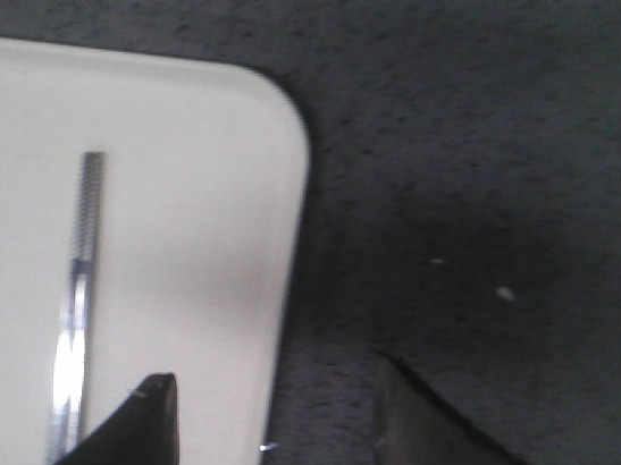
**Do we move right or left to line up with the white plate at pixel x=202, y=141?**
Left

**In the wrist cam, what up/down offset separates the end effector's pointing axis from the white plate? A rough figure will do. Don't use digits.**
Thirty-eight millimetres up

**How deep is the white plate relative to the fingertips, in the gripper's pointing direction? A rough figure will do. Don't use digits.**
One hundred sixteen millimetres

